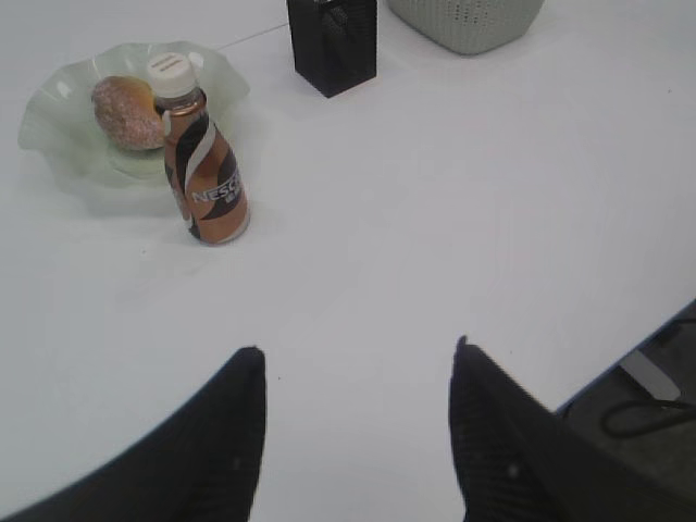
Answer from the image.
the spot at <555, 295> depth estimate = 0.435 m
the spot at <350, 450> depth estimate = 0.362 m
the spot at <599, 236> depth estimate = 0.471 m
